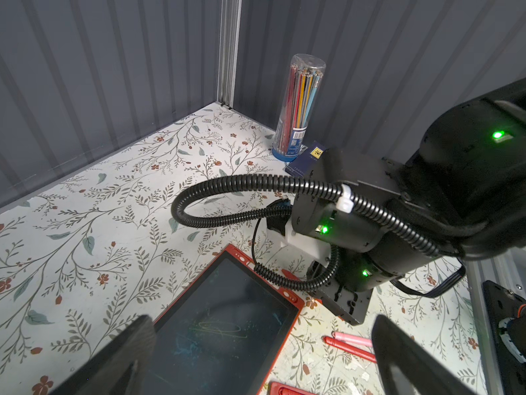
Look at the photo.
Q1. How should the jaws travel relative to themselves to get to the red stylus at pixel 331,341?
A. left: 93 millimetres, up: 205 millimetres and forward: 123 millimetres
B. right: 93 millimetres, up: 205 millimetres and forward: 123 millimetres
C. left: 93 millimetres, down: 205 millimetres and forward: 123 millimetres
D. right: 93 millimetres, down: 205 millimetres and forward: 123 millimetres
A1. D.

Q2. How distant is the tablet from the gripper fingertips?
A. 220 millimetres
B. 120 millimetres
A2. A.

